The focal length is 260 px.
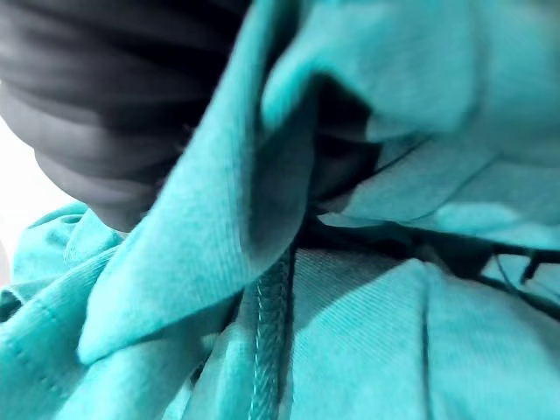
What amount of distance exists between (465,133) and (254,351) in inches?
2.50

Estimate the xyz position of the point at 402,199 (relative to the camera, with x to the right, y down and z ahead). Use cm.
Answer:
(2.7, -0.4, 5.5)

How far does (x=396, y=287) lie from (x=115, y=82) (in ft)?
0.23

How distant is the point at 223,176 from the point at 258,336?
0.143 feet

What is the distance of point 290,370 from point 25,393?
0.208 feet

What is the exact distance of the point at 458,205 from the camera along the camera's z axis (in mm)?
56

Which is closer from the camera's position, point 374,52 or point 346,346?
point 374,52

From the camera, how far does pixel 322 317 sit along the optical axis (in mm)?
66

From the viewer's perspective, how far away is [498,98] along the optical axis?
39mm

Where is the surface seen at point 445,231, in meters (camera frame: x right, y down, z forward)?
(0.040, 0.002, 0.061)

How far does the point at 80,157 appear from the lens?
2.04 inches

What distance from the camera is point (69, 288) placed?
0.201ft

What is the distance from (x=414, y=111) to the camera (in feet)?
0.14

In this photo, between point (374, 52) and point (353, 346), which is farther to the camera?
point (353, 346)

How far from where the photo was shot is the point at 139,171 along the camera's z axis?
5.7 cm

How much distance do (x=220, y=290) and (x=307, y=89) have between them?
0.127 ft

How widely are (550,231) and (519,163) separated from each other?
0.057 ft

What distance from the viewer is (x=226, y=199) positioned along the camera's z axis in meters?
0.04

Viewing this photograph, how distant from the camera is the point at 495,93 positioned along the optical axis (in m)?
0.04

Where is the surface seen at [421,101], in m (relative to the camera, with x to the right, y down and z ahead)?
(0.023, -0.018, 0.040)
